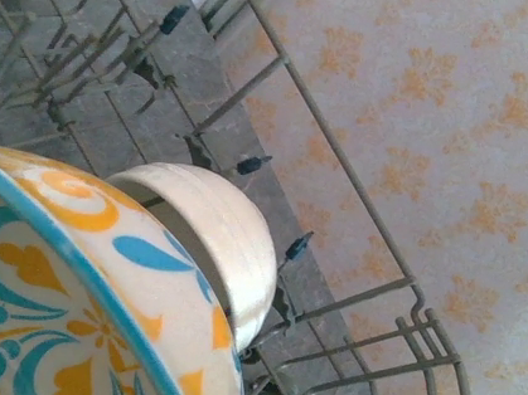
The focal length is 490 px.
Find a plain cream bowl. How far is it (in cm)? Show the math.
Pixel: (198, 205)
Edges: (158, 164), (269, 306)
Size in the image = √((269 - 158)² + (306 - 164)²) = 180 px
True size ≈ 8.8 cm
Depth = focal length × true size / size in the image = 490 × 8.8 / 180 = 24.0 cm
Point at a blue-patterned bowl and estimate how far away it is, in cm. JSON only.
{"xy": [17, 321], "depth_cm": 14.1}
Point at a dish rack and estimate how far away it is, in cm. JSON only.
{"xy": [81, 64], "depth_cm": 39.6}
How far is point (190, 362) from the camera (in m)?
0.07
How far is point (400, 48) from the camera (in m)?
0.47
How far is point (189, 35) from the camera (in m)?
0.51
